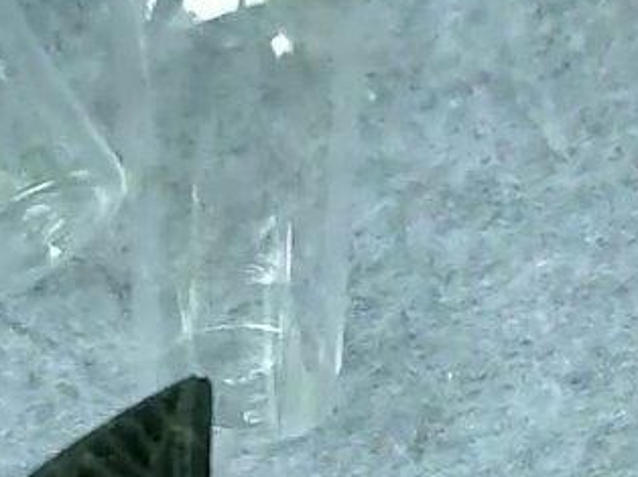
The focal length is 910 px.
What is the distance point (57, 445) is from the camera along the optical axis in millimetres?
217

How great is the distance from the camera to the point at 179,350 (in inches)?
8.17

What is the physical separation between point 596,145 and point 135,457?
123 millimetres

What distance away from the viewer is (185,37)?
0.569 ft

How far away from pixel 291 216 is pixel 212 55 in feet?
0.126

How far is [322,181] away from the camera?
0.624ft

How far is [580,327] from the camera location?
0.699 ft

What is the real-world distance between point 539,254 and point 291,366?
61mm

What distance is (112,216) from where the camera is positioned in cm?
19.0

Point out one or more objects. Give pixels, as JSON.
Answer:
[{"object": "clear bottle", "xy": [244, 153]}]

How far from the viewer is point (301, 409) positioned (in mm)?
218

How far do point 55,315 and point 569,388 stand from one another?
0.121 metres

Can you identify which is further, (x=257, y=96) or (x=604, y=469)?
(x=604, y=469)

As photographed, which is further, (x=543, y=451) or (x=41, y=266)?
(x=543, y=451)

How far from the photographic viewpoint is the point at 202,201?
190 millimetres

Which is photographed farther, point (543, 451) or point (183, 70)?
point (543, 451)

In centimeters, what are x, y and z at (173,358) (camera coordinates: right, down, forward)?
(-3.3, 2.8, 20.9)

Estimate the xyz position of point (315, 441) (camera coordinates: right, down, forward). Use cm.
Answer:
(-0.1, 4.9, 22.3)
